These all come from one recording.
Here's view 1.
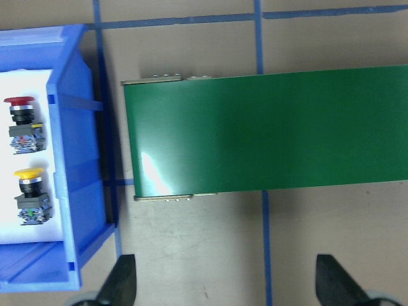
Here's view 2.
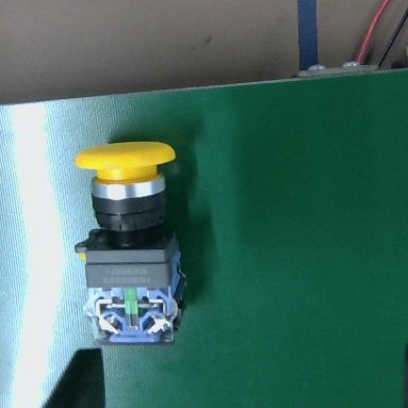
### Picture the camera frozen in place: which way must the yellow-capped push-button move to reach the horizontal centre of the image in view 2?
right

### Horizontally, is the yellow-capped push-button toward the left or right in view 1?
left

